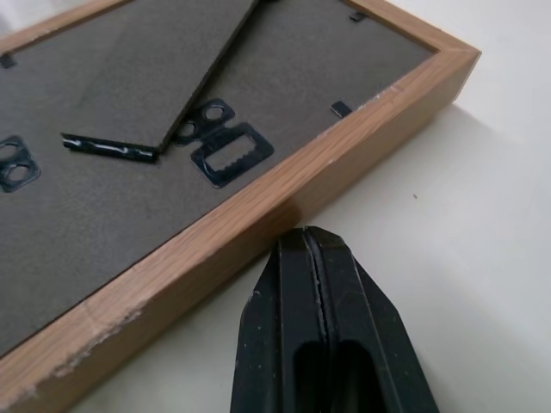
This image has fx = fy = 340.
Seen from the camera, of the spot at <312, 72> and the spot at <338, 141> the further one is the spot at <312, 72>.
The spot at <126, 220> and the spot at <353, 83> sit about 79 mm from each other.
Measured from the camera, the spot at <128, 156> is 96 mm away.
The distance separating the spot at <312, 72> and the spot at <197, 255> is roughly 72 mm.
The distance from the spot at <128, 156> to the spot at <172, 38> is 52 mm.
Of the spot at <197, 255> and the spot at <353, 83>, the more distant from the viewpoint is the spot at <353, 83>.
